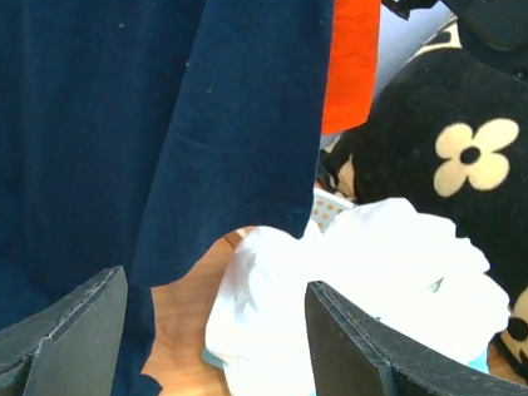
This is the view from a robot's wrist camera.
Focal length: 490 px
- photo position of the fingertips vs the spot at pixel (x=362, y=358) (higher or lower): higher
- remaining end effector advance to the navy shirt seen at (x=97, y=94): 18.8 cm
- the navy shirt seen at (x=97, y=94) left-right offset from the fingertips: 8.2 cm left
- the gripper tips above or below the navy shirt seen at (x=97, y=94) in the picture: below
